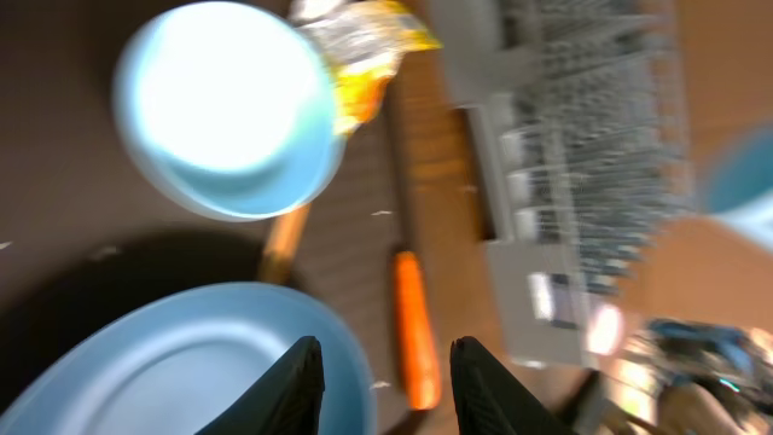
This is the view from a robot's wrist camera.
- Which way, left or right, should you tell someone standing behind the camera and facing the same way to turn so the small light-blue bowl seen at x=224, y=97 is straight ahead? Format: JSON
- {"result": "left"}
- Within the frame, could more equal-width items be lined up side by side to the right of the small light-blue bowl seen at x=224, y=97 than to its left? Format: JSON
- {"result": "yes"}
